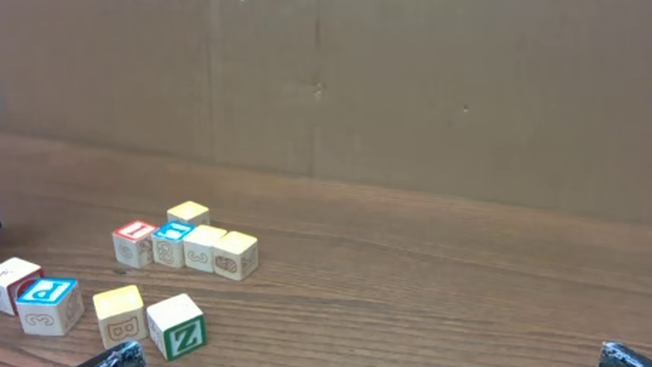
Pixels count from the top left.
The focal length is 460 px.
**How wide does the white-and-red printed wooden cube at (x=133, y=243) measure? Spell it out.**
three centimetres

